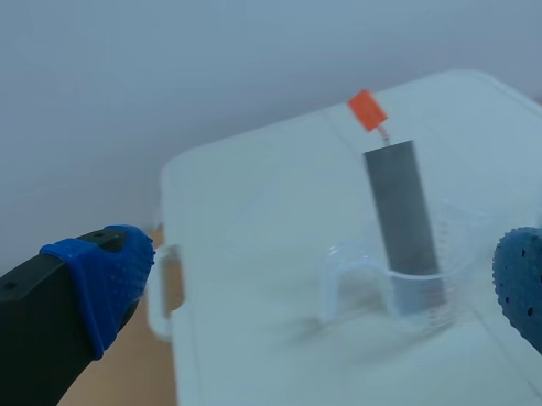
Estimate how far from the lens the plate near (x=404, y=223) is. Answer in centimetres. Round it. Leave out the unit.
37
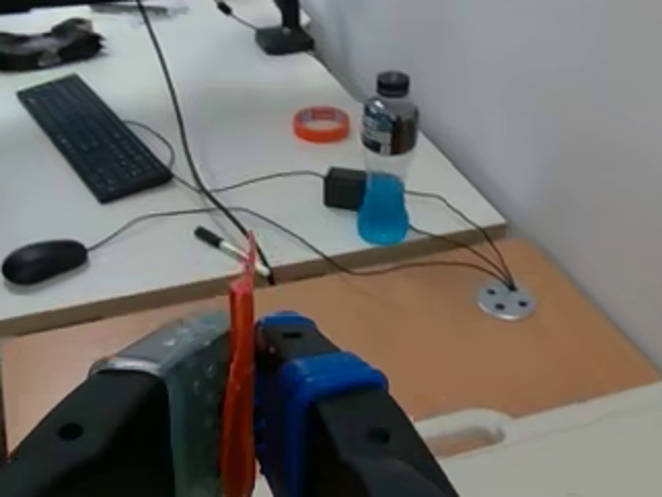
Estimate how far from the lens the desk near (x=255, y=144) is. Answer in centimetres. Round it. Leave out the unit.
130
